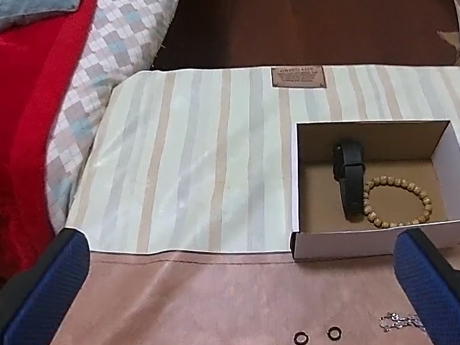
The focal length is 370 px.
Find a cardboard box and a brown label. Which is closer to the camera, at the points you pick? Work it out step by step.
Cardboard box: at (422, 152), depth ≈ 39.5 cm
Brown label: at (284, 76), depth ≈ 51.4 cm
Compare the depths: 39.5 < 51.4
Answer: cardboard box
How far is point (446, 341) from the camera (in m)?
0.07
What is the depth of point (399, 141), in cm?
38.2
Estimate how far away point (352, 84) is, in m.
0.49
